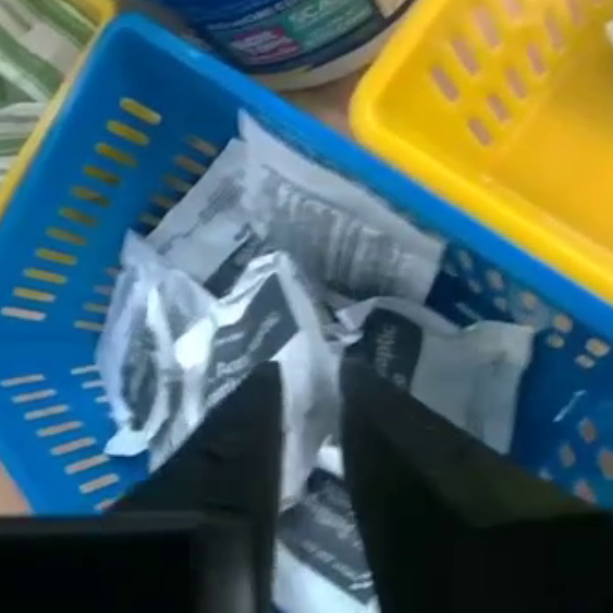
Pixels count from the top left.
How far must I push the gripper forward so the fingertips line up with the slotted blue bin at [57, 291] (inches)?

About 3.0 inches.

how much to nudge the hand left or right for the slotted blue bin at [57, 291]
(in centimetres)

It comes to 7.3 centimetres to the left.

